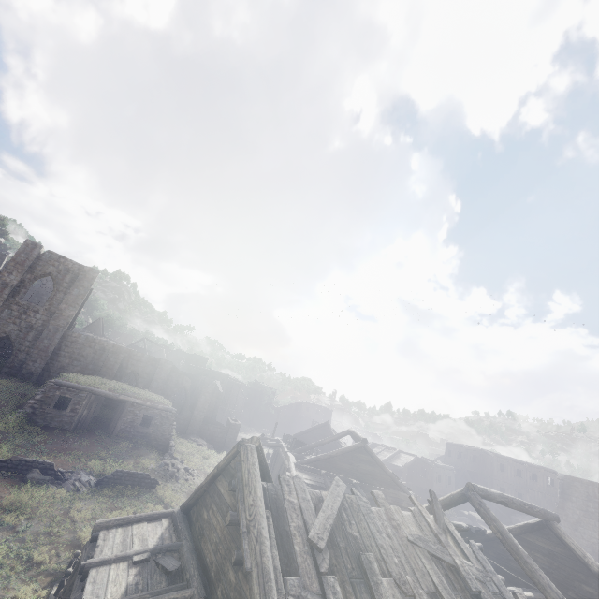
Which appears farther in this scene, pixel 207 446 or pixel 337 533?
pixel 207 446

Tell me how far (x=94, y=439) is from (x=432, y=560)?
21.1 meters

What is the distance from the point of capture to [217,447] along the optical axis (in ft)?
110

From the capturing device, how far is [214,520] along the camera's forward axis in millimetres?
7824

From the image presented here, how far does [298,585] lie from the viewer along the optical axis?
560cm

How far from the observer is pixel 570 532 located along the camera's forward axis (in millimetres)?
25281

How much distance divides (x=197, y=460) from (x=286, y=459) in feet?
24.4

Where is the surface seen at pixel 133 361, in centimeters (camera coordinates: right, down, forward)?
(-1660, 622, 2992)

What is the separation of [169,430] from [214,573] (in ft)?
61.9

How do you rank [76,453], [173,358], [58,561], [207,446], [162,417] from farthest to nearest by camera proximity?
[173,358] > [207,446] > [162,417] > [76,453] > [58,561]

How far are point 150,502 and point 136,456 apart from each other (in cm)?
476

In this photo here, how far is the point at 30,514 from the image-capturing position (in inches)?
493

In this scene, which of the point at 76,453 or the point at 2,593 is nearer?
the point at 2,593

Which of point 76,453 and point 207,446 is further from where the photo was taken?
point 207,446

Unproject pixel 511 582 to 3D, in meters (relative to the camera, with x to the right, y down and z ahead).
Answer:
(9.04, 12.07, 12.77)

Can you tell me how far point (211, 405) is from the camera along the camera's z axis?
41.8 metres

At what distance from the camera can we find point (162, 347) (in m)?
64.8

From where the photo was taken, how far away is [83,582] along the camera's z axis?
739cm

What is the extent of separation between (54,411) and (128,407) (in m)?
4.29

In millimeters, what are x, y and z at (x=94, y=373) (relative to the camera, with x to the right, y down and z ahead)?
(-19153, 6937, 27922)

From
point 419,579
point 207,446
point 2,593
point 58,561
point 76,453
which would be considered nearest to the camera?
point 419,579

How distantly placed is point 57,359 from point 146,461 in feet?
47.1

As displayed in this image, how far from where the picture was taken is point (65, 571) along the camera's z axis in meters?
10.6
